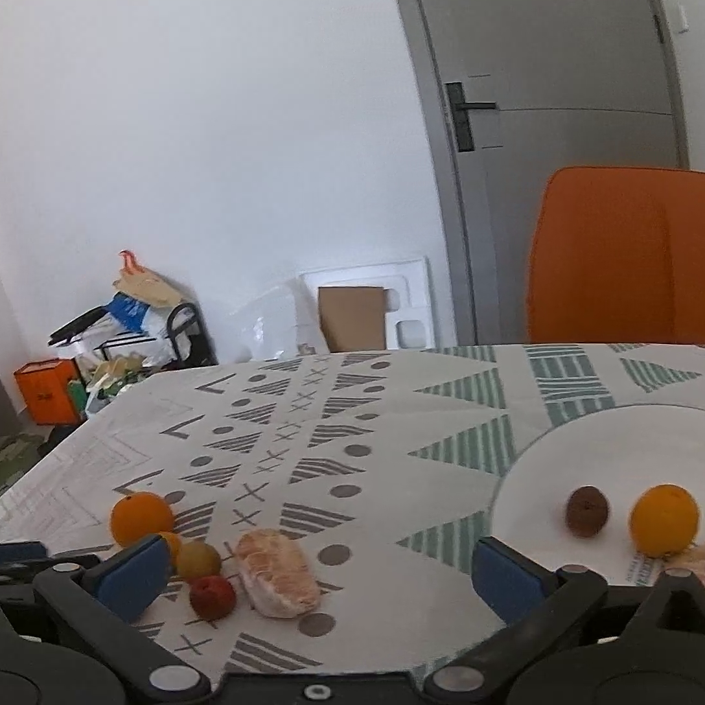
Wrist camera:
Input: Measure the width of the pomelo segment from the image.
a) 2.8 cm
b) 3.9 cm
Output: b
Input: From this vantage point, how far off is the brown fruit at pixel column 588, row 511?
a) 74.9 cm
b) 40.6 cm
c) 22.0 cm
Output: c
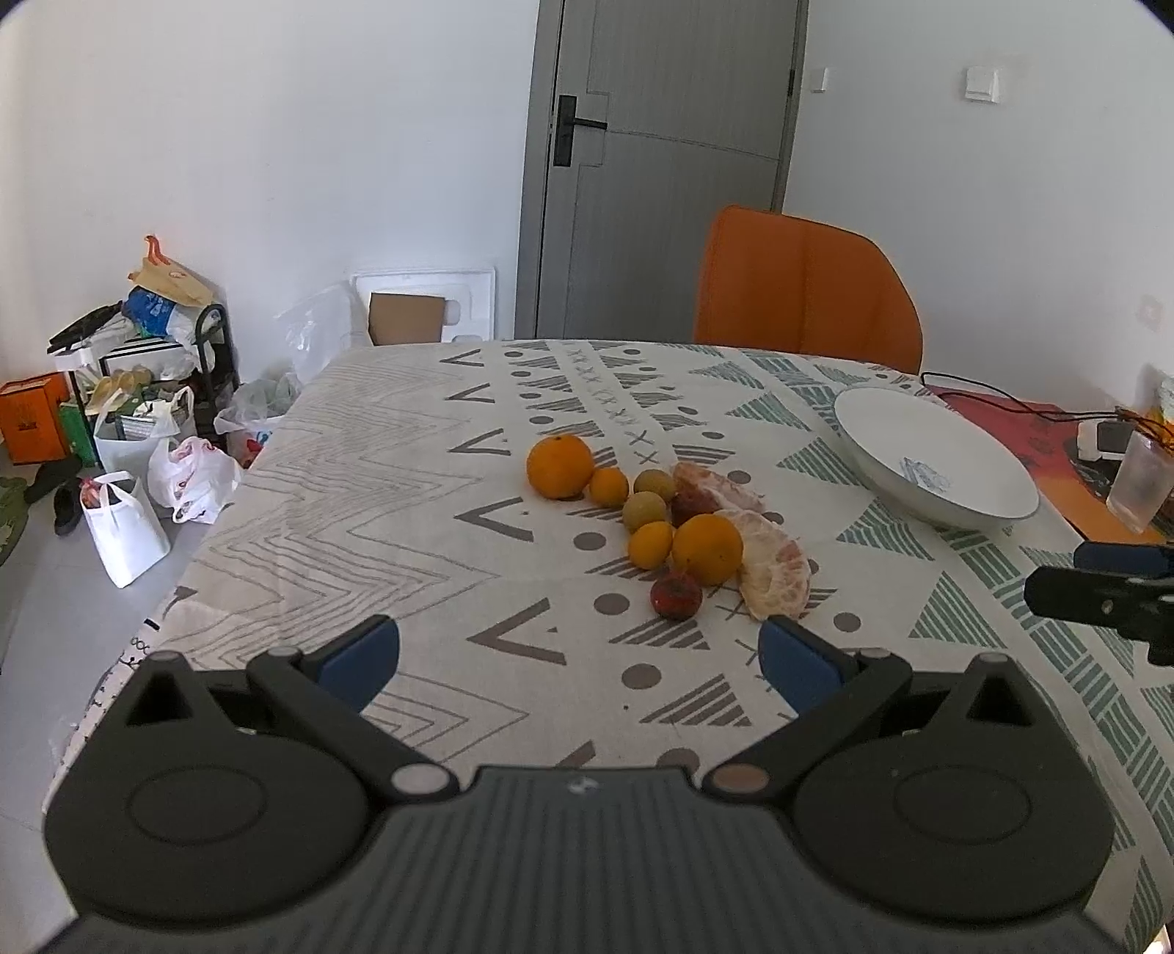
Input: From this vantage point, how far off is the patterned tablecloth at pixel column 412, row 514?
a) 31.4 cm
b) 94.5 cm
c) 54.5 cm
Output: a
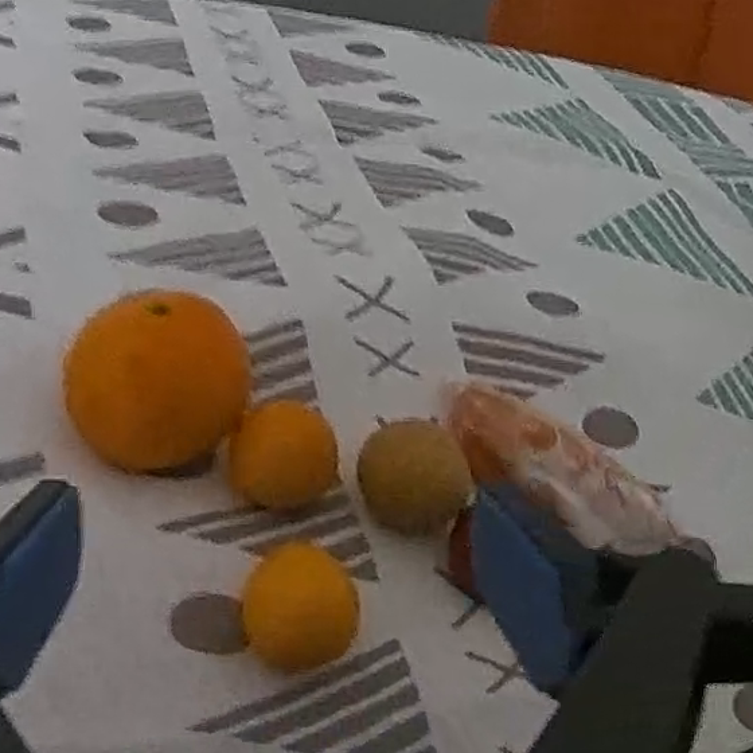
Input: From this vantage point, how far off is the yellow-green fruit?
a) 5.2 cm
b) 45.3 cm
c) 22.0 cm
d) 10.7 cm
Output: c
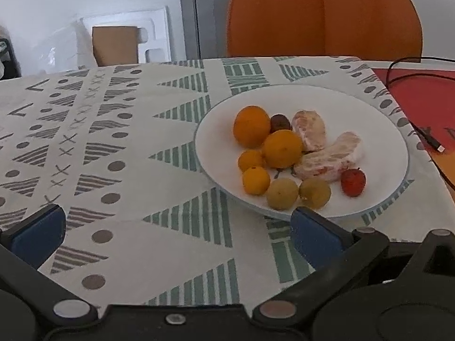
Input: From this vantage point, how far off is the fruit?
a) 31.5 cm
b) 19.8 cm
c) 7.8 cm
d) 12.5 cm
Output: a
